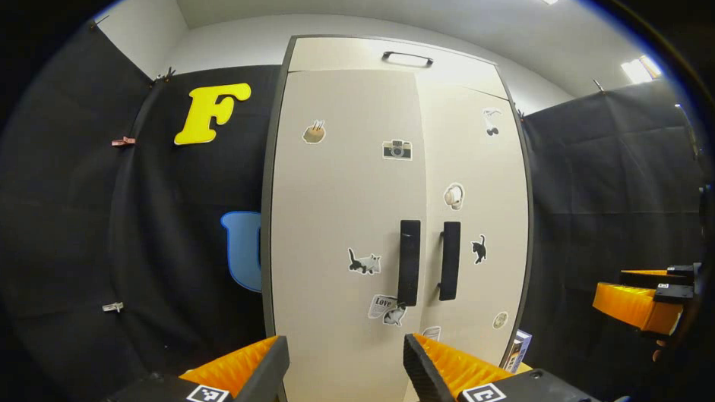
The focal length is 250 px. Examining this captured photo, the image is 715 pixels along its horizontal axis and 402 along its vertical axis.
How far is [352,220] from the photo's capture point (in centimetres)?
40.3

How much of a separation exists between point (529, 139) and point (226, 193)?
1466 millimetres

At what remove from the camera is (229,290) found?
29.17 inches

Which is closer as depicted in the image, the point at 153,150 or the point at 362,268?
the point at 362,268

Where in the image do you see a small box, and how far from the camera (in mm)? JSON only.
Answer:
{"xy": [518, 351], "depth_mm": 441}

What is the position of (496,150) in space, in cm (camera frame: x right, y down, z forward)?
(30.2, -13.1, 45.8)

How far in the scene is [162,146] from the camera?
0.721m

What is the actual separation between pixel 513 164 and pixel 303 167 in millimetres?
443

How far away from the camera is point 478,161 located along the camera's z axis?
0.449 m

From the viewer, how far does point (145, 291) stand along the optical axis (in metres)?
0.597

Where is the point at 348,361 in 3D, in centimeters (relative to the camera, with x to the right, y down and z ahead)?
(-1.3, 34.0, 36.3)

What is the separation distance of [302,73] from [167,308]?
0.999 meters

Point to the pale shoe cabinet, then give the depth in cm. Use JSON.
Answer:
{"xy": [346, 199], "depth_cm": 40.7}

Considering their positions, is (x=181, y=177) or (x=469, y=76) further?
(x=181, y=177)

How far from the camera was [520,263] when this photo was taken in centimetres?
42.8

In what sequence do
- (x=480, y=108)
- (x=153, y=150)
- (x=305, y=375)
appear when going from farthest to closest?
(x=153, y=150)
(x=480, y=108)
(x=305, y=375)

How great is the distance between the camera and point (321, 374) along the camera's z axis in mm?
352

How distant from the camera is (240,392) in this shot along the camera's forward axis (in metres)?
0.064

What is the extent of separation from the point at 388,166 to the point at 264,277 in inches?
12.11
